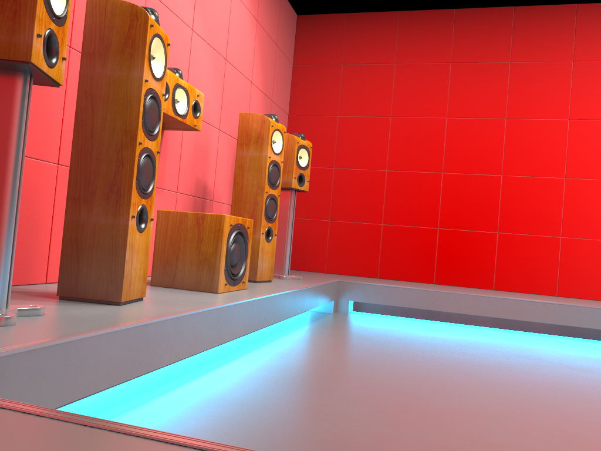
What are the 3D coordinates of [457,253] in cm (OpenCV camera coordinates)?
(139, 25, 459)

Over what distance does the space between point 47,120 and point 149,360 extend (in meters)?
1.17

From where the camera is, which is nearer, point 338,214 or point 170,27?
point 170,27

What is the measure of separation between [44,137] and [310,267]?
316cm

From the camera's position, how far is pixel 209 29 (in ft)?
11.1

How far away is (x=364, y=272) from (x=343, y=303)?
0.83 metres

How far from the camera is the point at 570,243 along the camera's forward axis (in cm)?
436

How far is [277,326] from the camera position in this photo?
10.2 feet

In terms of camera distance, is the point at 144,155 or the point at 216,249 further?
the point at 216,249

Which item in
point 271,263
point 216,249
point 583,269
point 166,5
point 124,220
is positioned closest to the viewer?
point 124,220

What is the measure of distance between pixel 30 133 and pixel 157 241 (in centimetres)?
71

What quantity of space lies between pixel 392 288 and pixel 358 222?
3.44ft

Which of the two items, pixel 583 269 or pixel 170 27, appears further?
pixel 583 269

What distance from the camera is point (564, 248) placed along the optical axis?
4.37 meters

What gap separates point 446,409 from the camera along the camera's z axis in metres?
1.73

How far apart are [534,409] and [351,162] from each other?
333 centimetres

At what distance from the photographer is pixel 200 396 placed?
5.38 feet

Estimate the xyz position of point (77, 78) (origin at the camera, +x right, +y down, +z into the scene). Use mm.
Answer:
(-967, -636, 2253)

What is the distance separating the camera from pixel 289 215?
3.73 m

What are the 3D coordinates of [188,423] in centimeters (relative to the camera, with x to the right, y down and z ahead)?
(-30, 53, 140)

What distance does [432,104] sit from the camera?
186 inches

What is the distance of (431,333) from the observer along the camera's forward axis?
11.0ft

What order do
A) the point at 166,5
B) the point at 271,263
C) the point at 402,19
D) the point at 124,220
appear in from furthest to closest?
the point at 402,19
the point at 271,263
the point at 166,5
the point at 124,220
